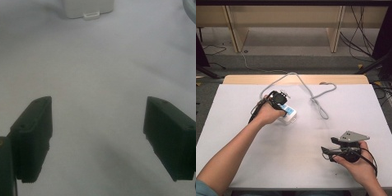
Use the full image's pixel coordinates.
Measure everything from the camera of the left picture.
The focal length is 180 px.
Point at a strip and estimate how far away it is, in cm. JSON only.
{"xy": [87, 7], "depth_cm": 24.0}
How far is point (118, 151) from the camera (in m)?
0.138
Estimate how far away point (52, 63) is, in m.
0.200
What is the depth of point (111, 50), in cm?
20.5
